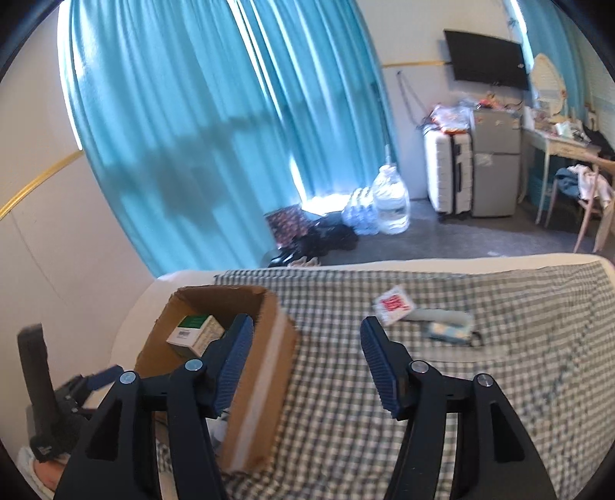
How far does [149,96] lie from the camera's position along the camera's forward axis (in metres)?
0.672

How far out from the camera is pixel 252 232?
4.614ft

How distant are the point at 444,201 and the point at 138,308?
5.978ft

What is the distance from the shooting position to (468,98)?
3.805 ft

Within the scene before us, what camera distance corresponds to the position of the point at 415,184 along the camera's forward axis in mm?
1783

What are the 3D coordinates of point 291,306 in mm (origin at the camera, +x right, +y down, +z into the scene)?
(-32, 101, 485)

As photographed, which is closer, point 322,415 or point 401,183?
point 322,415

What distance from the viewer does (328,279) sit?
0.482m

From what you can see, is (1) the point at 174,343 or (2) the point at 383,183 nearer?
(1) the point at 174,343

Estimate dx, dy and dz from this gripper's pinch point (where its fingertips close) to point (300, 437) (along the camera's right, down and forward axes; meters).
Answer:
(-0.011, 0.239, 0.158)

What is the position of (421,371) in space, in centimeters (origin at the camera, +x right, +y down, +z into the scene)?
(4.3, 4.2, 7.4)

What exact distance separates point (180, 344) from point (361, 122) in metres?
1.920

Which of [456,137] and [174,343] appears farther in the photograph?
[456,137]

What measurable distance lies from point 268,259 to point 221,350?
1.472 meters

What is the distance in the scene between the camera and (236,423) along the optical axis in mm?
213

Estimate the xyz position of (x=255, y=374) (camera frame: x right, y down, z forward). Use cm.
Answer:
(-6.5, 14.7, 26.8)

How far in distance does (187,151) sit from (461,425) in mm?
1196

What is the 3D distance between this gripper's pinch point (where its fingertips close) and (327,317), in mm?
326

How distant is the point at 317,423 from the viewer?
0.982ft

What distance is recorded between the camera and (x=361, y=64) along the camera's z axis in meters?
1.330

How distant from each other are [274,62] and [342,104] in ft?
2.260

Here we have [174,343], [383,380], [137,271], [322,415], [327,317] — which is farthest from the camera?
[137,271]

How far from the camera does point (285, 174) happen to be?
1919mm

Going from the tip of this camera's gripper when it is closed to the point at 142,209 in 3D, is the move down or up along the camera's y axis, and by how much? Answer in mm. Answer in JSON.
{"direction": "up", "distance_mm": 226}

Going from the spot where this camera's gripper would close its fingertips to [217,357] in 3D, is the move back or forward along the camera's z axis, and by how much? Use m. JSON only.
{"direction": "back", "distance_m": 0.044}

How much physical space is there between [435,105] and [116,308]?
220.2 cm

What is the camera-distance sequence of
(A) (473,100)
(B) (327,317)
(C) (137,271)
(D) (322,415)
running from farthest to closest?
(A) (473,100) → (C) (137,271) → (B) (327,317) → (D) (322,415)
